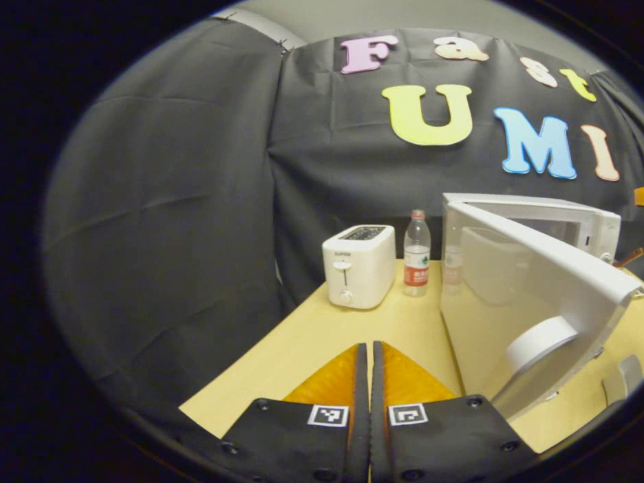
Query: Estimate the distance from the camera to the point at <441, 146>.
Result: 623 mm
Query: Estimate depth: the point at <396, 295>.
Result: 541 mm
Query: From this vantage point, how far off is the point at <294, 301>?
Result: 1027 mm
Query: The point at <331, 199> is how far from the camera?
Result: 835 mm
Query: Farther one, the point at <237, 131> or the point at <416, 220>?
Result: The point at <237, 131>
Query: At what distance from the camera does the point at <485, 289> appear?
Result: 176 mm
